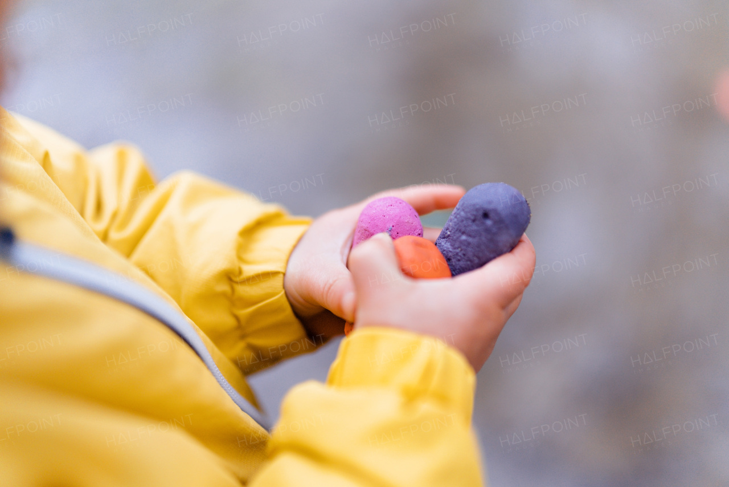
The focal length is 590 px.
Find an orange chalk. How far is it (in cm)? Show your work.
Pixel: (416, 262)
Edge pixels: (344, 323), (435, 246)
Apparent span = √((435 − 344)² + (323 − 246)²) = 119 px
Physical span ≈ 5.0 cm
Distance from the camera = focal length × physical span ÷ apparent span = 590 × 5.0 ÷ 119 = 24.8 cm
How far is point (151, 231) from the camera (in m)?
0.287
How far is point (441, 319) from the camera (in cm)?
21.3
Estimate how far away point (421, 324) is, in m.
0.210
